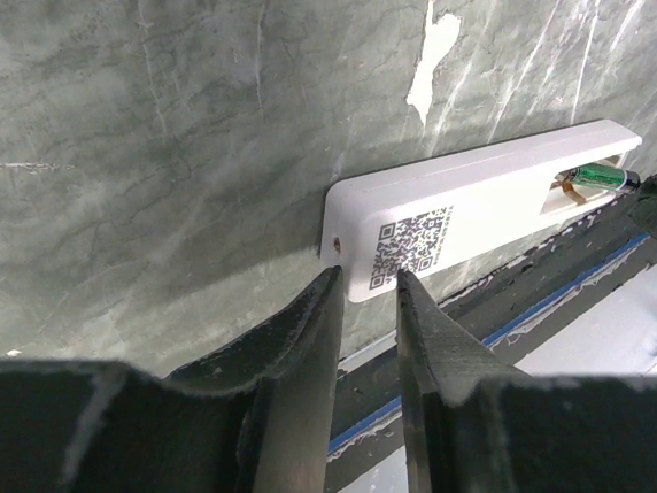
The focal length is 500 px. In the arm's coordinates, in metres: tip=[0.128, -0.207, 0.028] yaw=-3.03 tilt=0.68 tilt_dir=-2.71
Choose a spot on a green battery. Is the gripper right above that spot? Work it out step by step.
Green battery: pixel (595, 176)
Going straight down, the gripper lands at: (367, 276)
Error right in the picture ≈ 0.108 m
Error up in the picture ≈ -0.004 m
Picture right, in the arm's axes = (cos(yaw), sin(yaw)) = (cos(-3.03), sin(-3.03)) = (-0.994, -0.111)
Picture up, in the arm's axes = (-sin(yaw), cos(yaw)) = (0.111, -0.994)
Move = error right * picture right + error up * picture up = 0.108 * (-0.994, -0.111) + (-0.004) * (0.111, -0.994) = (-0.108, -0.008) m
Goal = tip + move = (0.128, -0.207) + (-0.108, -0.008) = (0.020, -0.215) m
Distance to move = sqrt((-0.108)^2 + (-0.008)^2) = 0.108 m
Lined up (within 0.02 m)? 0.108 >= 0.02, so no
